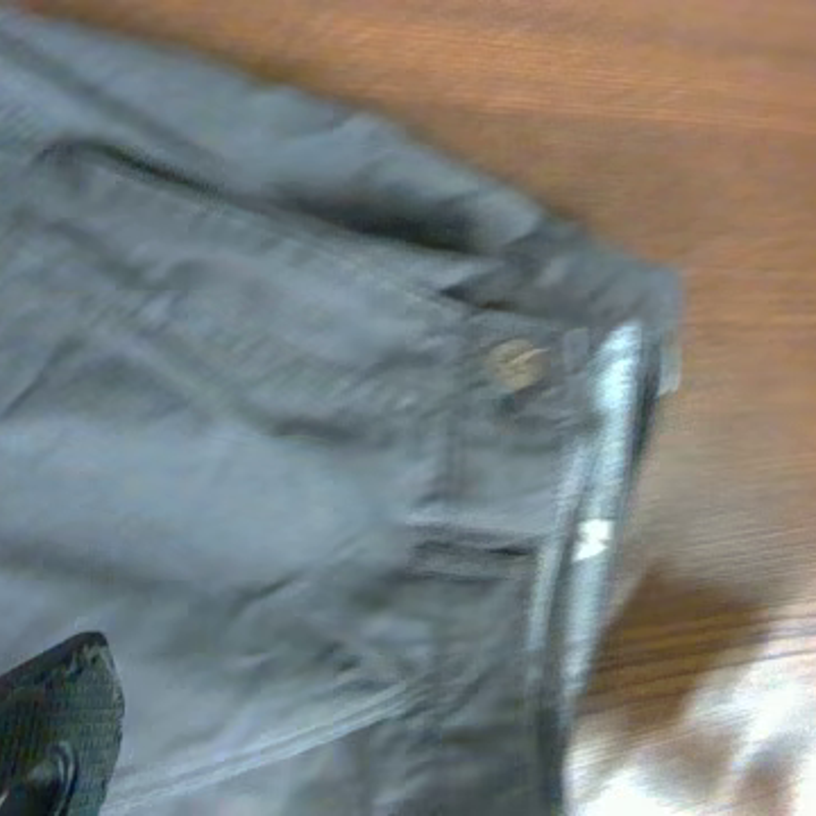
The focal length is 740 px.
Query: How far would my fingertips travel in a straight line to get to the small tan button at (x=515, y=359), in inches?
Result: Around 6.9 inches to the small tan button at (x=515, y=359).
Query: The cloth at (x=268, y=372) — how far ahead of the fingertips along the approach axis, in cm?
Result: Something like 15.4 centimetres.
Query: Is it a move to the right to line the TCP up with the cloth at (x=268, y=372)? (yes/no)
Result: no
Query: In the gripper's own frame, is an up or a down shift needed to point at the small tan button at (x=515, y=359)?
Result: To aim directly at the small tan button at (x=515, y=359), the end effector must shift, in its own frame, down.
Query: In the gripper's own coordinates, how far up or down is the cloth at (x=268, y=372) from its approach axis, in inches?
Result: The TCP, moving up or down in the gripper frame to center on the cloth at (x=268, y=372), needs to go 1.0 inches down.
